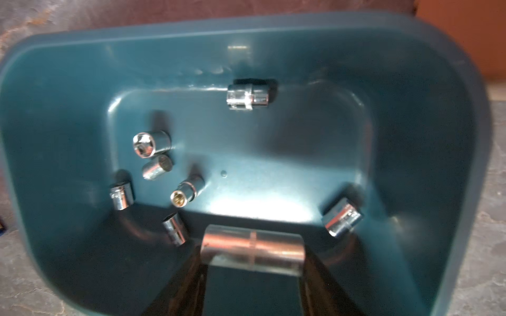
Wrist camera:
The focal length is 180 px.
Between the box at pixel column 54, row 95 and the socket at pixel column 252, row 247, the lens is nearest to the socket.
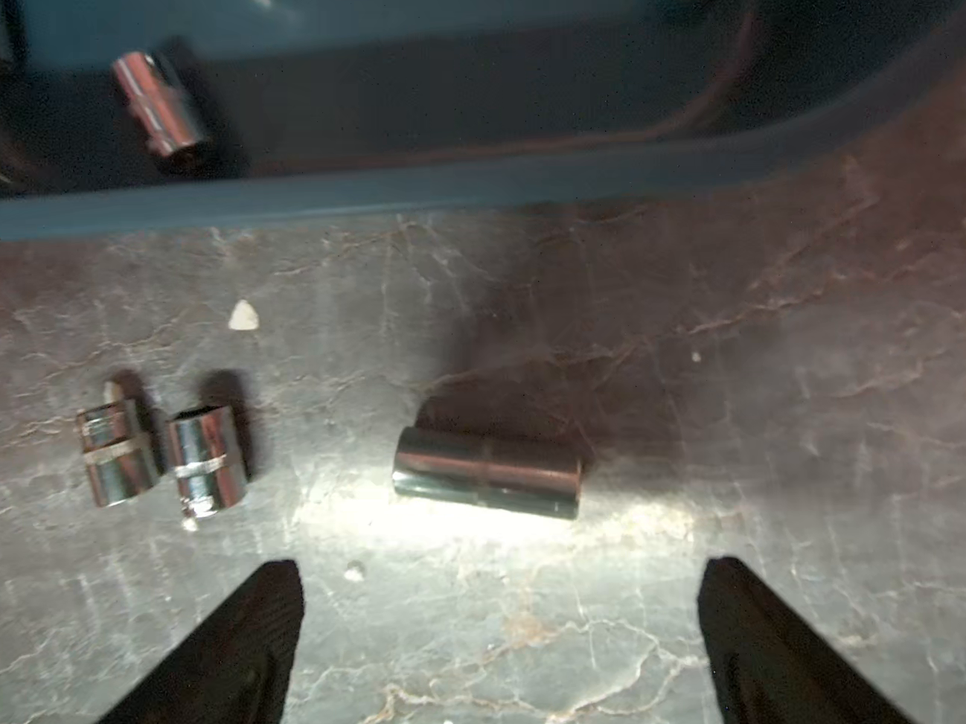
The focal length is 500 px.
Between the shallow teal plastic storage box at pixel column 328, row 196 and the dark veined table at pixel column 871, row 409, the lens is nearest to the shallow teal plastic storage box.
